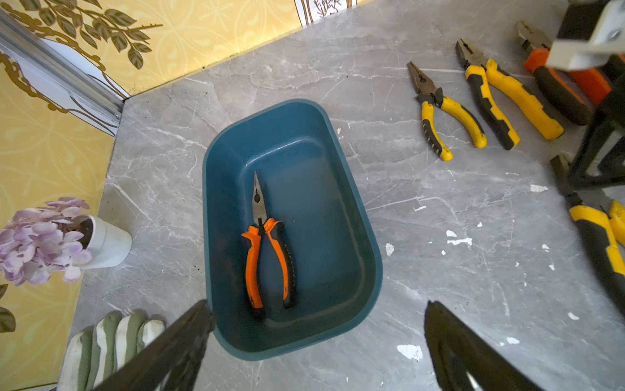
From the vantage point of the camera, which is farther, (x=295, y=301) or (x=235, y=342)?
(x=295, y=301)

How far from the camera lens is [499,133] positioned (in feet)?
0.835

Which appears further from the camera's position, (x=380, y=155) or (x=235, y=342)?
(x=380, y=155)

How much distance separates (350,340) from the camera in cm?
22.1

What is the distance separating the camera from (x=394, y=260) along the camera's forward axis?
0.239 meters

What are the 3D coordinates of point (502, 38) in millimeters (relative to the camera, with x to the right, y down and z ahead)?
(271, -202, 313)

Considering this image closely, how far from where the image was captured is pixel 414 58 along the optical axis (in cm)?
33.9

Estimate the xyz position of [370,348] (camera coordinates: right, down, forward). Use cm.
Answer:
(5.5, 14.7, 21.5)

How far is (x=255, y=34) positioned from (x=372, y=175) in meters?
0.395

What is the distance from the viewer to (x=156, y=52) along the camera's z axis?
0.452 meters

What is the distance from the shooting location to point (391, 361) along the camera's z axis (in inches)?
8.17

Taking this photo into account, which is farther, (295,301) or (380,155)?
(380,155)

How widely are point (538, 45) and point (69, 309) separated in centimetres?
77.8

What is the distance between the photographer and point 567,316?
19.0cm

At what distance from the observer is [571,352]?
7.15 inches

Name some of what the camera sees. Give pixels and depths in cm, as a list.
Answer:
- table (440, 220): 24.3 cm
- storage box (217, 209): 25.8 cm

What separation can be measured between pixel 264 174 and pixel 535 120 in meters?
0.339

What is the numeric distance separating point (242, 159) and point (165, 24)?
0.324 meters
